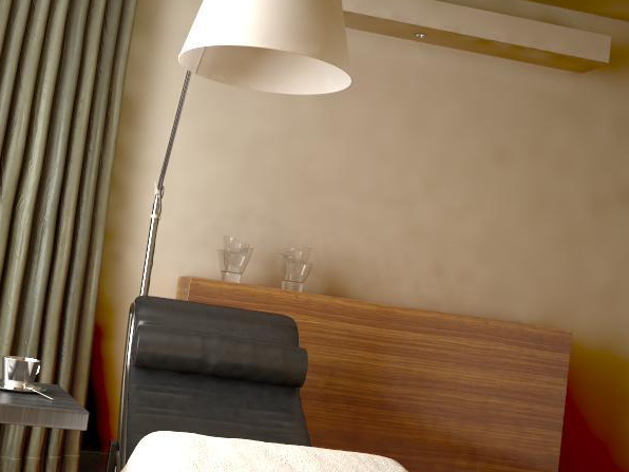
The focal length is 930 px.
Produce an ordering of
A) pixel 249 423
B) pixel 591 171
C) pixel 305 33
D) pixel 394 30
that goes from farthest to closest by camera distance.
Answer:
pixel 591 171, pixel 394 30, pixel 249 423, pixel 305 33

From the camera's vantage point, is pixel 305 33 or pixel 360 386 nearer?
pixel 305 33

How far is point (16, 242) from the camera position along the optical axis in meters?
3.49

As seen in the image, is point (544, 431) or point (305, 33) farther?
point (544, 431)

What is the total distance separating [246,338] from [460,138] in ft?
6.28

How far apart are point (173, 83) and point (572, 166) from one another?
1.98m

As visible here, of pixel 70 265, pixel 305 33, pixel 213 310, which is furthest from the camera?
pixel 70 265

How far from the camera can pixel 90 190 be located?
3.75m

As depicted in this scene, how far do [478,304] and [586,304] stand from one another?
1.83 feet

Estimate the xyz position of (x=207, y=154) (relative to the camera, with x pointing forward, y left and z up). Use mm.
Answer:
(4194, 486, 369)

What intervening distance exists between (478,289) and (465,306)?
0.34 feet

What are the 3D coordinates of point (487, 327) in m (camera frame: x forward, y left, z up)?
(4.03, -0.73, -0.39)

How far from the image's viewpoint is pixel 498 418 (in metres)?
4.02

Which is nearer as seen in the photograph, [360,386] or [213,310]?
[213,310]

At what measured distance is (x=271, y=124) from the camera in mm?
4277

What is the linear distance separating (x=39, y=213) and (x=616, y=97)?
288 cm

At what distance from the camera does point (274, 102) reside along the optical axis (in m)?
4.29

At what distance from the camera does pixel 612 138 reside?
4.72m

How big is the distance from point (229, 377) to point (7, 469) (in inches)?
43.4

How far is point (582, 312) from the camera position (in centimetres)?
463

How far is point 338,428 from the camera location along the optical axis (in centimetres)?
384

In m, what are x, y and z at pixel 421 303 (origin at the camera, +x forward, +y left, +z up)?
(4.43, -0.50, -0.31)

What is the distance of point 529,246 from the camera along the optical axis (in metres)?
4.58
